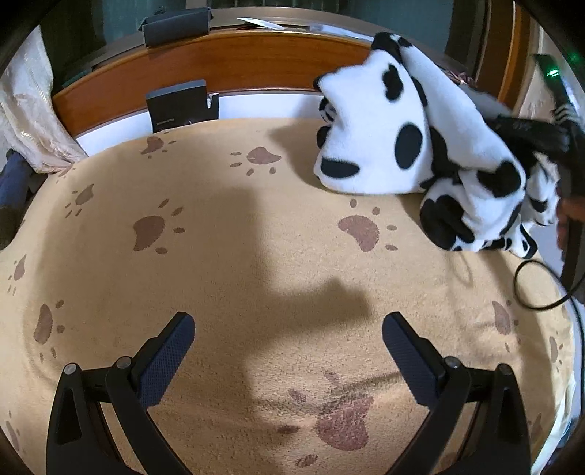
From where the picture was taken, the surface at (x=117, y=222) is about 0.181 m away.
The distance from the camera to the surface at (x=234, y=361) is 0.120 m.
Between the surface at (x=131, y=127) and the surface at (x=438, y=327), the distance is 0.508 m.
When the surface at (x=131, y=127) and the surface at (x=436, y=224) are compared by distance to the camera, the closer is the surface at (x=436, y=224).
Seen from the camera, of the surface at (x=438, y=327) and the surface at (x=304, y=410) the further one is the surface at (x=438, y=327).
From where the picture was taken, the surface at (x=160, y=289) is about 0.144 m away.
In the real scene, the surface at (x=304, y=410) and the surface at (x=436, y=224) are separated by 0.191 m, point to point.
